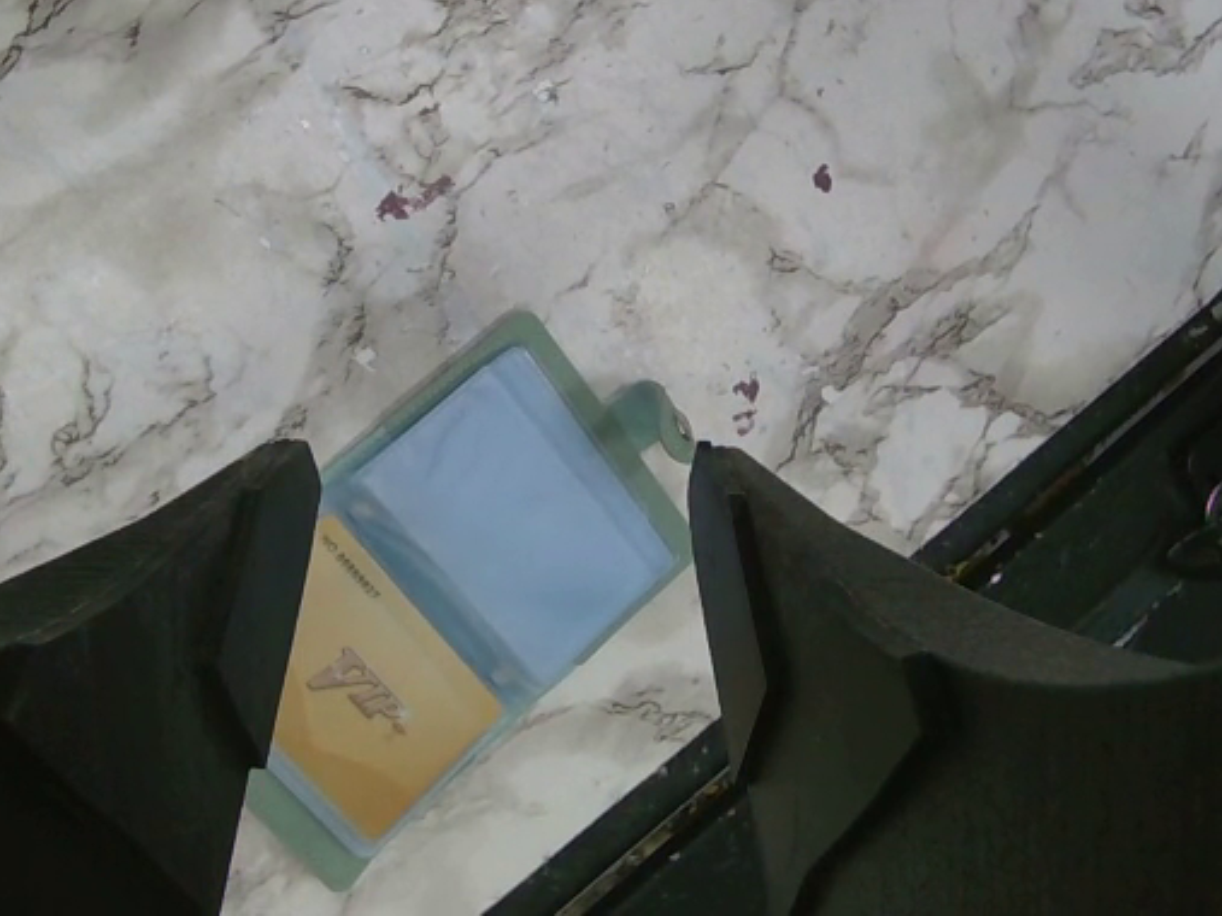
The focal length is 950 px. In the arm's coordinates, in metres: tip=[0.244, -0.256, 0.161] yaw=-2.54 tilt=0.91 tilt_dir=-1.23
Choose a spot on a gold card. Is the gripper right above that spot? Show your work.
Gold card: pixel (382, 705)
Spot straight below the gripper: (369, 408)
Error right in the picture ≈ 0.002 m
Error up in the picture ≈ -0.089 m
Picture right, in the arm's axes = (cos(yaw), sin(yaw)) = (cos(-2.54), sin(-2.54)) = (-0.824, -0.566)
Picture up, in the arm's axes = (-sin(yaw), cos(yaw)) = (0.566, -0.824)
Move = error right × picture right + error up × picture up = 0.002 × (-0.824, -0.566) + (-0.089) × (0.566, -0.824) = (-0.052, 0.072) m
New position = tip + move = (0.244, -0.256) + (-0.052, 0.072) = (0.192, -0.184) m
Distance to move = √((-0.052)² + 0.072²) = 0.089 m
Lined up (within 0.02 m)? 0.089 ≥ 0.02, so no
